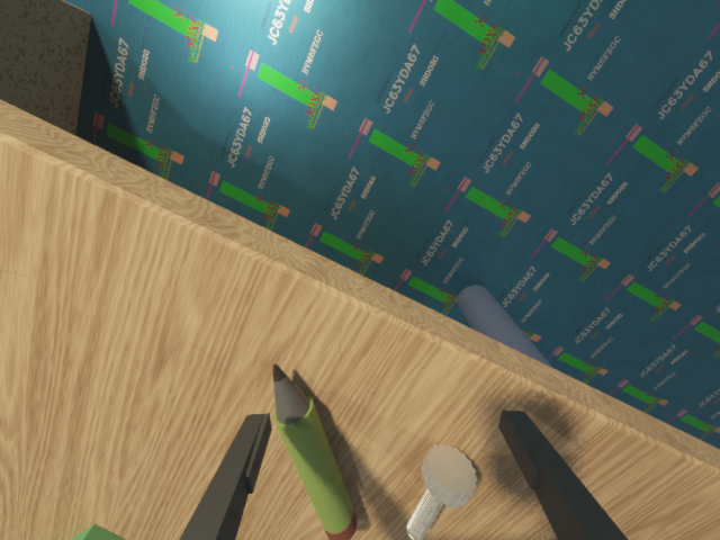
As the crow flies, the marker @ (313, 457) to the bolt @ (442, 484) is 58 mm.
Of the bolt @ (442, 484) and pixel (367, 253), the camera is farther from pixel (367, 253).
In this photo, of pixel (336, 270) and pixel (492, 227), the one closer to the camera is pixel (336, 270).
